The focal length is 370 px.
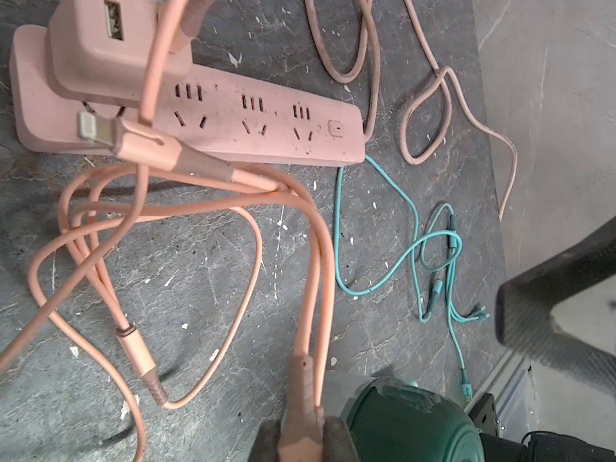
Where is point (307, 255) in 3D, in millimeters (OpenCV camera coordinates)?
(0, 17, 284)

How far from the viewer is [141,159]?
9.7 centimetres

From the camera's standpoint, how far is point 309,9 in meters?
0.304

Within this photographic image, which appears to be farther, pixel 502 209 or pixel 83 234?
pixel 502 209

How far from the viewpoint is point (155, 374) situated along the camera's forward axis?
191 mm

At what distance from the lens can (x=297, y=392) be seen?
0.084m

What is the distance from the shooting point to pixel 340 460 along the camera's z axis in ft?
0.213

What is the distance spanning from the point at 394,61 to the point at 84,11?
0.352 m

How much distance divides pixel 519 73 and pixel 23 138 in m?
0.712

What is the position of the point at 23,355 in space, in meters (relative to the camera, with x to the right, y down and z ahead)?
(-0.123, 0.050, 0.155)

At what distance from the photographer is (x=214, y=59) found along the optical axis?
0.238m

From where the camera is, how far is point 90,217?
0.173 m

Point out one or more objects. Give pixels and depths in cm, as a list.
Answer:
- power strip [232, 117]: 21.0 cm

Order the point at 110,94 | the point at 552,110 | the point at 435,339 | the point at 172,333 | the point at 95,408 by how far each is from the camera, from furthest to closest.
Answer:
the point at 552,110
the point at 435,339
the point at 172,333
the point at 95,408
the point at 110,94

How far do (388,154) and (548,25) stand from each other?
437 mm

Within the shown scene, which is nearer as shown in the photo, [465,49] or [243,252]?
[243,252]

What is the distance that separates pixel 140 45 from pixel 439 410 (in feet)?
0.713

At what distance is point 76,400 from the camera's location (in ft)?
0.549
